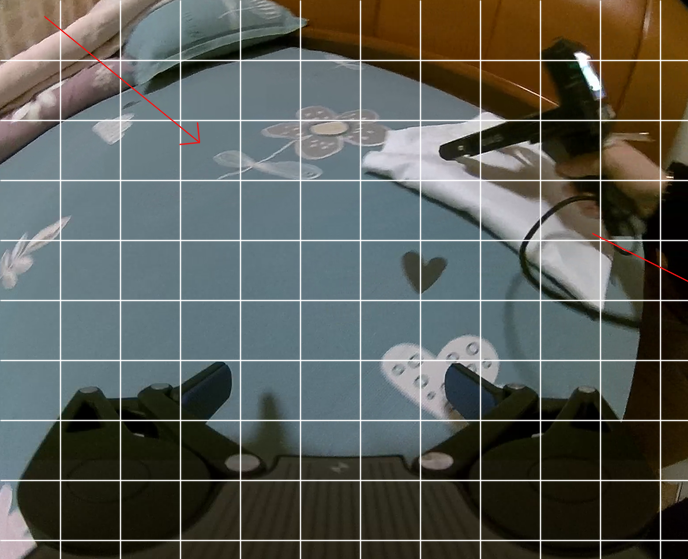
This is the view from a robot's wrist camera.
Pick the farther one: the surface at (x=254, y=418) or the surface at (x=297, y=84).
the surface at (x=297, y=84)
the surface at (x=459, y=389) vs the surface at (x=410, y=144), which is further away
the surface at (x=410, y=144)
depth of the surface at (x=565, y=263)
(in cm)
26.1 centimeters
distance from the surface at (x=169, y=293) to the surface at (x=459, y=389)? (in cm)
20.8 centimeters
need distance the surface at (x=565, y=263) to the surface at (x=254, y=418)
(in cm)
29.9 centimeters
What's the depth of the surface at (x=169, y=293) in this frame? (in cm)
22.0 centimeters
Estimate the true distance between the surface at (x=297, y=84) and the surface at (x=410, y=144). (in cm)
29.6 centimeters
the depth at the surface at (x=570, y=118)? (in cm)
19.8 centimeters
